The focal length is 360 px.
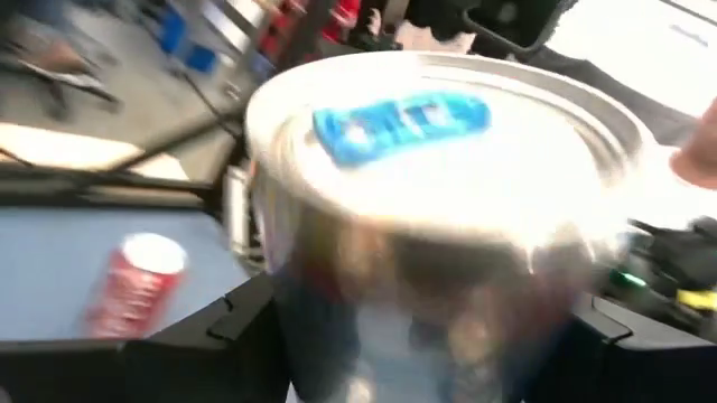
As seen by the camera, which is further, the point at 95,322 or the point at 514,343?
the point at 95,322

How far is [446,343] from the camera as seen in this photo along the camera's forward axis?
62 millimetres

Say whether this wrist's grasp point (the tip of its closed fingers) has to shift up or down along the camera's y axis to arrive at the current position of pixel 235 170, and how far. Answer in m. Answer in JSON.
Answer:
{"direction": "up", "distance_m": 0.077}

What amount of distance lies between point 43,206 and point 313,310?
0.626 m

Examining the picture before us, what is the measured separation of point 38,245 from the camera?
461 mm

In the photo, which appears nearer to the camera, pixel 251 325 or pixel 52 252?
pixel 251 325

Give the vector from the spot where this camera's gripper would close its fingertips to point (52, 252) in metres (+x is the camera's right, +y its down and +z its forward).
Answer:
(-0.409, 0.042, 0.352)

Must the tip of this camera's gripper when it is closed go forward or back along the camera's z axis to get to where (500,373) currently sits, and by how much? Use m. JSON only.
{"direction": "back", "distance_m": 0.043}

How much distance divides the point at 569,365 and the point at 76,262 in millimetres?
581

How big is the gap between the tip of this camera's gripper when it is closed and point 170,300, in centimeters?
50.5

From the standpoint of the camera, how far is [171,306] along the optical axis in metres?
0.508

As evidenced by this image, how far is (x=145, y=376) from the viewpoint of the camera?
1.42 inches

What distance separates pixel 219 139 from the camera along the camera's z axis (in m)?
0.606

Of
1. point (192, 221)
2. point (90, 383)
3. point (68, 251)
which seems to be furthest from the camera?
point (192, 221)

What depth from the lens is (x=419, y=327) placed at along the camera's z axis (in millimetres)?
60

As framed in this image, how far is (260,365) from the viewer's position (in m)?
0.066

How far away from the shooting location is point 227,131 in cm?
59.2

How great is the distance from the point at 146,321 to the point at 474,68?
448mm

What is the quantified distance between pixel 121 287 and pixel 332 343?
15.28 inches

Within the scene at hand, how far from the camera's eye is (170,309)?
50.2 centimetres

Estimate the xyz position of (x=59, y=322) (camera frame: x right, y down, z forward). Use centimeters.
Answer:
(-33.7, 13.2, 40.1)

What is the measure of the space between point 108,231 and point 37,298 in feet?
0.498

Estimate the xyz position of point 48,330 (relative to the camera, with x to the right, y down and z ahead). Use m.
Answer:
(-0.337, 0.136, 0.386)

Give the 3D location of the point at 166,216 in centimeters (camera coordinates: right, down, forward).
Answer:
(-35.2, 2.1, 65.0)

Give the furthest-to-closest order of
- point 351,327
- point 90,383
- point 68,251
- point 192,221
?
point 192,221
point 68,251
point 351,327
point 90,383

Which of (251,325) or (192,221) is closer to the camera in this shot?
(251,325)
